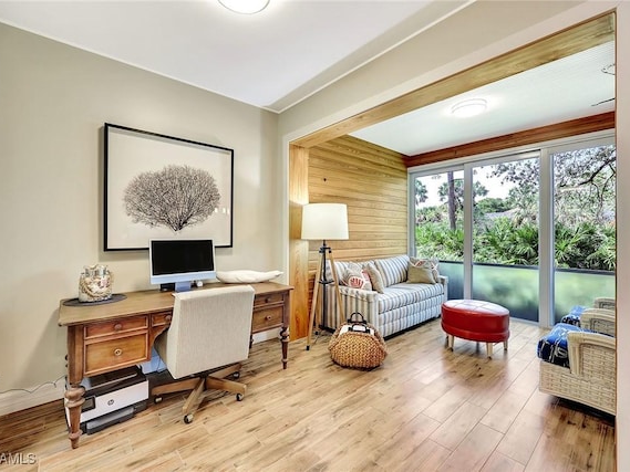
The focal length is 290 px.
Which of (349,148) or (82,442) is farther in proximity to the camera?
(349,148)

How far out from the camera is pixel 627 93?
129 cm

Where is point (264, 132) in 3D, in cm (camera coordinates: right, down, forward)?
(-59, -119, 334)

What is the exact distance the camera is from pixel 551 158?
150 inches

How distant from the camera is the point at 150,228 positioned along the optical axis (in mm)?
2507

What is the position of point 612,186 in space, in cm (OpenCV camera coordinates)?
(347, -58, 342)

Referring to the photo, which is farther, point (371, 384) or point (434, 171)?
point (434, 171)

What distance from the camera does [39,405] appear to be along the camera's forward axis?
208 centimetres

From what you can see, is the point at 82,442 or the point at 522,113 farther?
the point at 522,113

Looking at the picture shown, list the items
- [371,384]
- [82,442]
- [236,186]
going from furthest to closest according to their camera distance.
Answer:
[236,186] → [371,384] → [82,442]

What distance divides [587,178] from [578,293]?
142 cm

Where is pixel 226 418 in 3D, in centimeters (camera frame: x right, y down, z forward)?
(-59, 122, 195)

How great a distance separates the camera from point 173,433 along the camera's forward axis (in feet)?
5.89

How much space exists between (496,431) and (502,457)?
8.7 inches

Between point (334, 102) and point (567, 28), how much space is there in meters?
1.69

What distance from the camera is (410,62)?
213 centimetres

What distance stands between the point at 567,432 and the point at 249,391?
212cm

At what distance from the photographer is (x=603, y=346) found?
1867 mm

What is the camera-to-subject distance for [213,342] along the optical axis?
195 centimetres

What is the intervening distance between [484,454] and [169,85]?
359 cm

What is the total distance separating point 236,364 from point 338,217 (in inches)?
68.0

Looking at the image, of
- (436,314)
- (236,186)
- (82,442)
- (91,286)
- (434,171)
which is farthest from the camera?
(434,171)

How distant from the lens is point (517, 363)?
2.78 m
